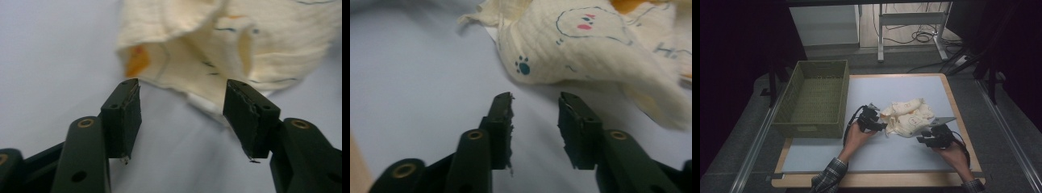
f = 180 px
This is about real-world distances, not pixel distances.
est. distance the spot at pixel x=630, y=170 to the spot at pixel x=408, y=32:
234 mm
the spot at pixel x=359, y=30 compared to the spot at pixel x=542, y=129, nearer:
the spot at pixel x=542, y=129
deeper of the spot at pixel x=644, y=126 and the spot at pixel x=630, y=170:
the spot at pixel x=644, y=126
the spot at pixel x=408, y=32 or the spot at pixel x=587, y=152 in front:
the spot at pixel x=587, y=152
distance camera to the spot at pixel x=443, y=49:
181 mm
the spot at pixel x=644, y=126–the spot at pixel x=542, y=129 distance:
80 mm
